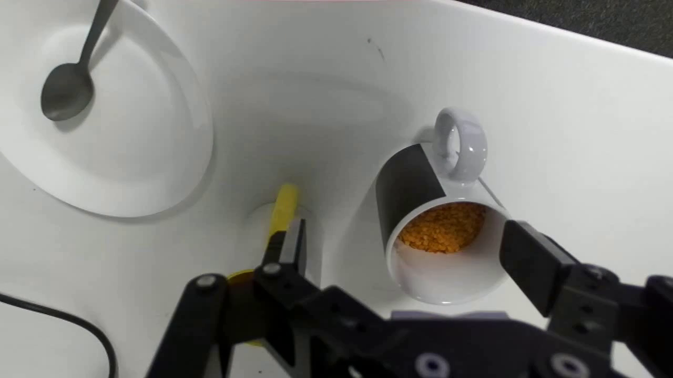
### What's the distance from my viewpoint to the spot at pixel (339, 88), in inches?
It's 11.2 in away.

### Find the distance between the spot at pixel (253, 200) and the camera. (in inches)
It's roughly 13.2 in from the lens.

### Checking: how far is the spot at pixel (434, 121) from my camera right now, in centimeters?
It's about 29.6 cm away.

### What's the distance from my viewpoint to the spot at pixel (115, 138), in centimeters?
The spot at pixel (115, 138) sits about 30.6 cm away.

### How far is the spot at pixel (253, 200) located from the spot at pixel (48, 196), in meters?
They're about 0.194 m apart.

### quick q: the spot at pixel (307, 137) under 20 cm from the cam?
no

